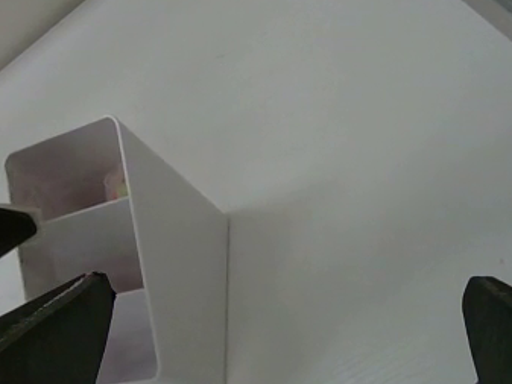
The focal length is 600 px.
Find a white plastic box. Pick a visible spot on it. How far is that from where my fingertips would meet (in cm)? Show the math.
Where the fingertips would meet: at (283, 289), depth ≈ 14.9 cm
White plastic box: at (155, 239), depth ≈ 35.8 cm
Ahead = object depth − fingertip depth = 35.8 − 14.9 = 20.9 cm
Right of the fingertips ≈ -7.6 cm
Down from the fingertips ≈ -0.1 cm
Straight-line distance = √(ahead² + right² + down²) = √(20.9² + (-7.6)² + (-0.1)²) = 22.2 cm
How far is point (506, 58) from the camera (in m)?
0.405
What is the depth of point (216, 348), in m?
0.393
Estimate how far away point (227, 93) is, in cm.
51.7
